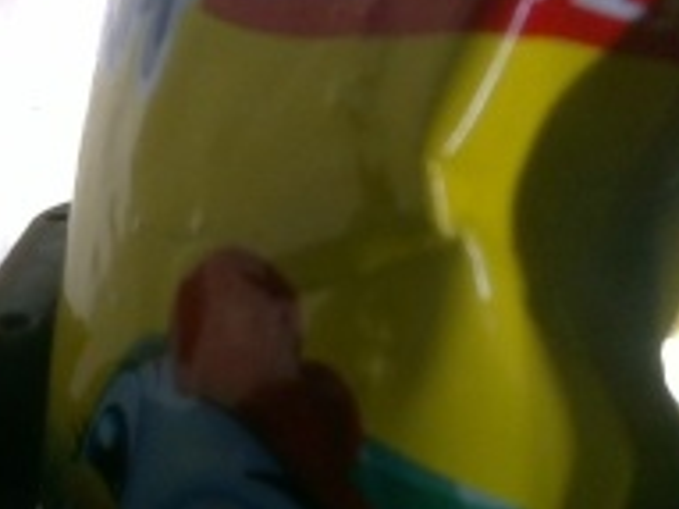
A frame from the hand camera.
**Question:** Distance from the yellow bag located at (478, 215) to the surface at (161, 457)?
Options: 2 centimetres | 1 centimetre | 3 centimetres
**Answer:** 3 centimetres

**Question:** Looking at this photo, what's the depth of the yellow bag located at (478, 215)? A rough figure will do.
**Answer:** 5 centimetres

**Question:** What's the range from the camera to the surface at (602, 55)?
Options: 3 centimetres | 5 centimetres | 9 centimetres
**Answer:** 5 centimetres

**Question:** Depth-wise, which is further back, the surface at (8, 443) or the surface at (293, 368)?
Options: the surface at (293, 368) | the surface at (8, 443)
**Answer:** the surface at (8, 443)

**Question:** Is the surface at (424, 396) in excess of 3 centimetres from the lens?
Options: No | Yes
**Answer:** Yes

**Question:** What's the distance from my viewpoint to the surface at (204, 16)?
Options: 4 centimetres | 2 centimetres | 6 centimetres
**Answer:** 6 centimetres

**Question:** Tell me the distance from the viewpoint to the surface at (335, 254).
Options: 2 centimetres | 3 centimetres | 6 centimetres
**Answer:** 6 centimetres

